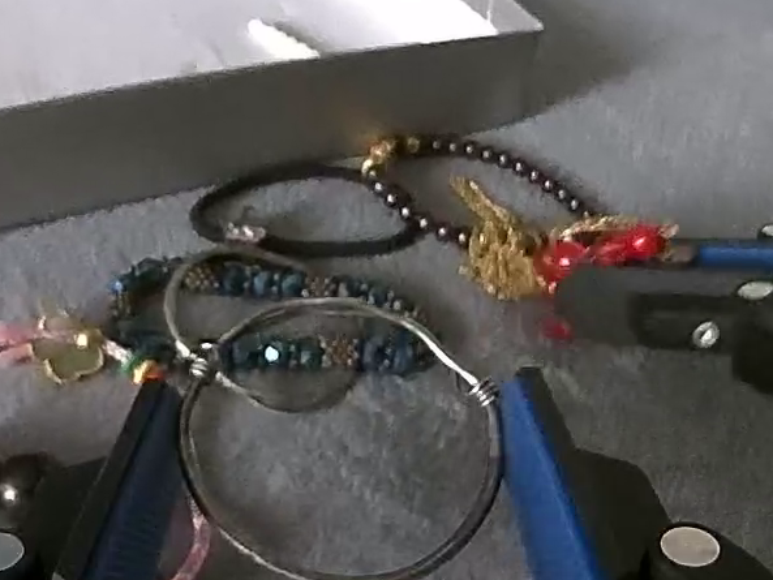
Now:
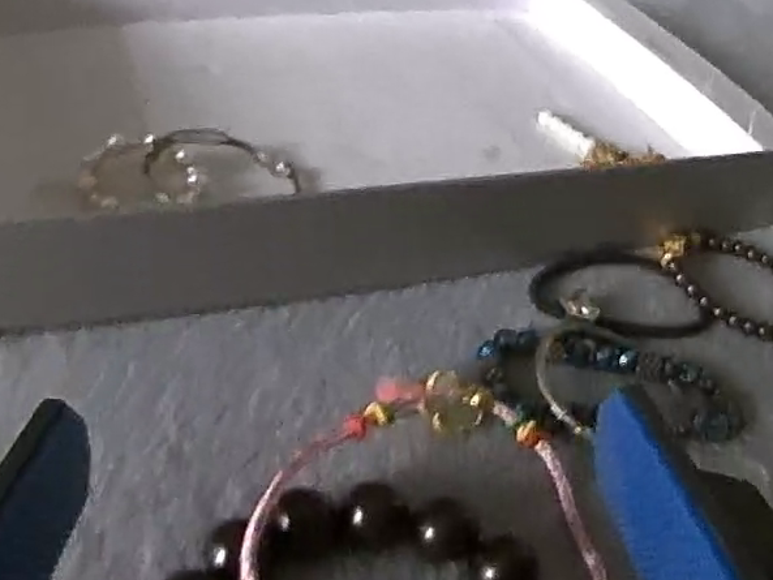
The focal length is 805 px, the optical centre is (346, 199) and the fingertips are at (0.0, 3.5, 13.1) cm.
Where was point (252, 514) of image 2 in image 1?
out of view
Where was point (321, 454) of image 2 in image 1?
out of view
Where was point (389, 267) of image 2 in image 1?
[40, 199]
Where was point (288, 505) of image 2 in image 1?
out of view
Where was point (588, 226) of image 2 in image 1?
[272, 135]
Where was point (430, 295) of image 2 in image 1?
[80, 225]
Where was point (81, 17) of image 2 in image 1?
out of view
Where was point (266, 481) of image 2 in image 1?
out of view
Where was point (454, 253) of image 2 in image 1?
[114, 177]
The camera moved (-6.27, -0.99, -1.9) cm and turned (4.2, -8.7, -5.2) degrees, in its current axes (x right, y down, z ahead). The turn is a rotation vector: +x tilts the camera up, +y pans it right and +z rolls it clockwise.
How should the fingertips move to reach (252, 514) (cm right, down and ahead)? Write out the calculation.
Same point in image 1: out of view, so can't triangulate
Depth by eye ≈ 15.8 cm
Right of the camera ≈ -2.0 cm
Down from the camera ≈ 6.6 cm
From the fingertips = (right, down, depth) - fingertips = (-2.0, 6.6, 15.8) - (0.0, 3.5, 13.1) = (-2.0, 3.1, 2.7) cm
Would closing now pinch that exact spot? no
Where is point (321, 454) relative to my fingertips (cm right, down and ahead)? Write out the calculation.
Same point in image 1: out of view, so can't triangulate
Depth by eye ≈ 17.4 cm
Right of the camera ≈ -0.6 cm
Down from the camera ≈ 5.7 cm
From the fingertips = (right, down, depth) - fingertips = (-0.6, 5.7, 17.4) - (0.0, 3.5, 13.1) = (-0.6, 2.2, 4.3) cm
Would closing now pinch that exact spot? no
